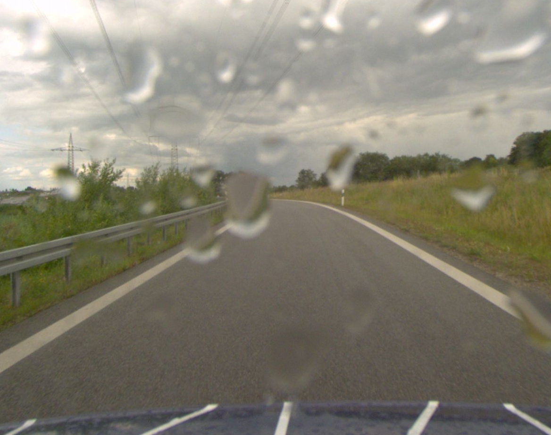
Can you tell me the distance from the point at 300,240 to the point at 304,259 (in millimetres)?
3143

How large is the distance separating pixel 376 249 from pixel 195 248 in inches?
187

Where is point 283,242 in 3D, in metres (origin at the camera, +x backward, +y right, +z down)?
(-12.07, 0.23, 0.68)

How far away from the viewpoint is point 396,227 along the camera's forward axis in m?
14.9

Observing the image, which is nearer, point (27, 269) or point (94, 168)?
point (27, 269)

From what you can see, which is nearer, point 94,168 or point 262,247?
point 262,247

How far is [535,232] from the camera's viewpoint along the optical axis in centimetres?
1126

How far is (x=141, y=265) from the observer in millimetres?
9591

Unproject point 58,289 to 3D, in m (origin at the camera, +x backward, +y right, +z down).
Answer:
(-7.52, -3.68, 1.20)

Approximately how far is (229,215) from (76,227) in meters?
11.1

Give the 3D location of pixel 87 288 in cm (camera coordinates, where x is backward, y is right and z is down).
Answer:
(-727, -309, 115)

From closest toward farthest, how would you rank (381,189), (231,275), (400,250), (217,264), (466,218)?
(231,275), (217,264), (400,250), (466,218), (381,189)

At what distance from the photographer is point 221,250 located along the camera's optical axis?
1123cm

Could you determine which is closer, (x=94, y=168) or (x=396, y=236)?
(x=396, y=236)

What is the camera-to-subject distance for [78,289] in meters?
7.48

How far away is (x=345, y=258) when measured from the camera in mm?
9176

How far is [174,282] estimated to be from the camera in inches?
304

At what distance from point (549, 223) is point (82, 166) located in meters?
17.5

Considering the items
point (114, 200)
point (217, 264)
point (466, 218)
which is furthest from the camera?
point (114, 200)

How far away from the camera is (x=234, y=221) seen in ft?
67.3

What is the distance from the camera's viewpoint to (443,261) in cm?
845

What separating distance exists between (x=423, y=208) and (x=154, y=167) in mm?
18581

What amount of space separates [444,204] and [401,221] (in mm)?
4666
